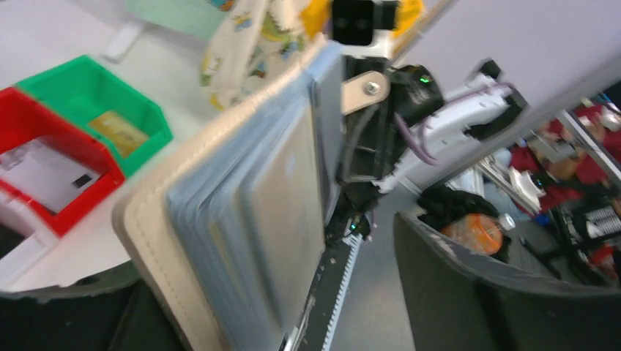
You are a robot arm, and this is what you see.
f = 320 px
more distant: point (127, 148) or point (181, 61):
Point (181, 61).
extra depth of point (382, 39) over point (489, 300):
20.3 cm.
deeper of point (80, 265) and point (219, 94):
Point (219, 94).
